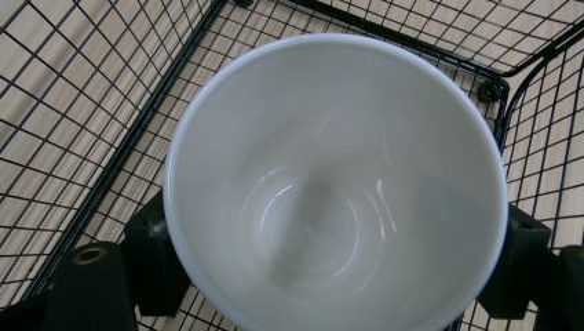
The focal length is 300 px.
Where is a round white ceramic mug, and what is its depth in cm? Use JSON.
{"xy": [331, 178], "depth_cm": 10.9}
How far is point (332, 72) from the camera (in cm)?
7.6
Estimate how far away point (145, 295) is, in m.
0.070
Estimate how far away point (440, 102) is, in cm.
6.8
